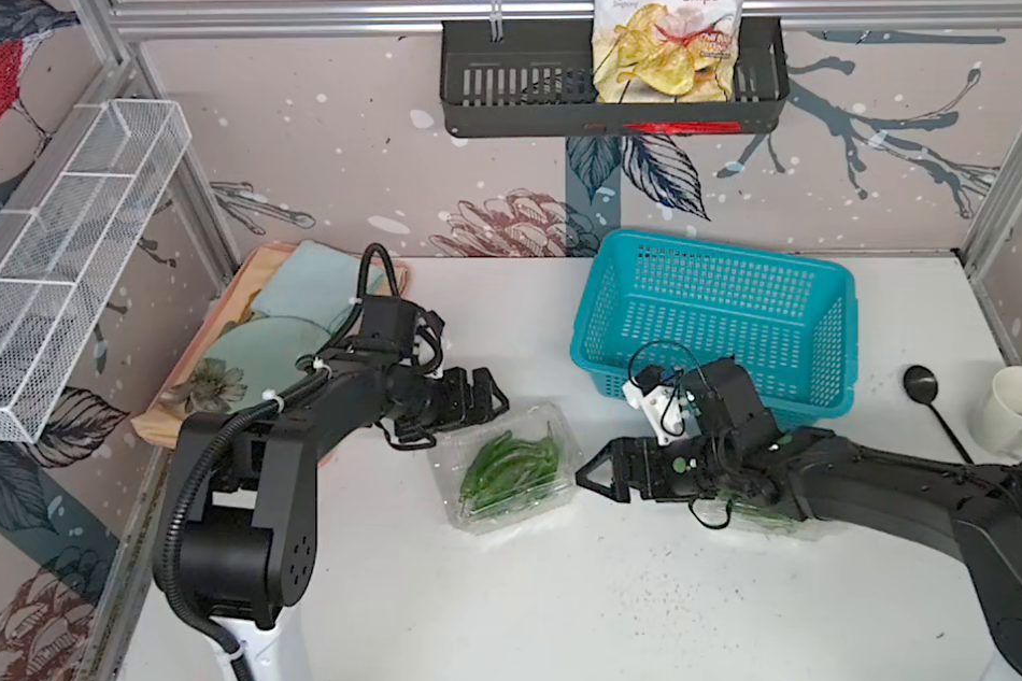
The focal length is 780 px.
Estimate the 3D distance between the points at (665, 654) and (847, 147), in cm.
73.9
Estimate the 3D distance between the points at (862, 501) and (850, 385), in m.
0.370
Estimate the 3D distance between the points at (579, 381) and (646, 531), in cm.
22.7
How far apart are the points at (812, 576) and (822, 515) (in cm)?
28.8
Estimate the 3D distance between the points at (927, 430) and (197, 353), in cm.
100.4
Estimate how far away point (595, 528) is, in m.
0.942
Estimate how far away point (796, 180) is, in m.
1.167
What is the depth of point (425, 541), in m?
0.922
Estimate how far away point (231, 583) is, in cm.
51.4
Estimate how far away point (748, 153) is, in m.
1.136
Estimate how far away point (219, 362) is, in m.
1.090
